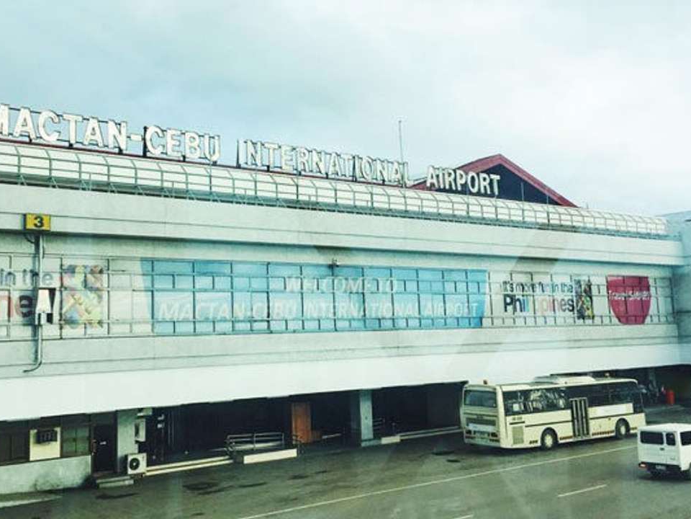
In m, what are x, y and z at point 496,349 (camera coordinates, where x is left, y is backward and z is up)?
(-8.32, -38.35, -5.01)

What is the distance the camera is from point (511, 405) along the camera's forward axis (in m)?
30.7

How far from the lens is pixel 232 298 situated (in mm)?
29801

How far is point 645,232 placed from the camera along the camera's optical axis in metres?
50.4

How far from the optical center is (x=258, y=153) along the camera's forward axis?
37.0 metres

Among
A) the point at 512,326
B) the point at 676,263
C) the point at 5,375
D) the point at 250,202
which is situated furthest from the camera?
the point at 676,263

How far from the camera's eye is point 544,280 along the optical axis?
138 ft

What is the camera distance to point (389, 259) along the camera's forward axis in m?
35.2

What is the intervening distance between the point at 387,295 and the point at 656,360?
2316 cm

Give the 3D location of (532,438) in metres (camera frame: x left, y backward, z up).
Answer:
(-8.30, -31.02, -7.99)

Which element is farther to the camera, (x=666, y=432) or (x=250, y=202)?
(x=250, y=202)

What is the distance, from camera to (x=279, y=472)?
2811 centimetres

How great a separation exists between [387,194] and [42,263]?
19.2 m

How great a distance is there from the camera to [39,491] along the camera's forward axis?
24.9m

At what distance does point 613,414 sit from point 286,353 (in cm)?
1664

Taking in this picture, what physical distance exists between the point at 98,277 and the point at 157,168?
6126 mm

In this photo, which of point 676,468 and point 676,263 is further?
point 676,263

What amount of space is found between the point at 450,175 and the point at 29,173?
27.9 metres

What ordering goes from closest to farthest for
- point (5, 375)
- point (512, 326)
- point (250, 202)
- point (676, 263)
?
point (5, 375) < point (250, 202) < point (512, 326) < point (676, 263)

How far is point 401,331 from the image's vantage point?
34776 millimetres

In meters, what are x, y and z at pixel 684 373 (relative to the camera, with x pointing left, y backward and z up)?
(-24.29, -50.80, -8.21)

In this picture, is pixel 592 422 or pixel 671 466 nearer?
pixel 671 466

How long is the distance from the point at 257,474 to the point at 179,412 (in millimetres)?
6876
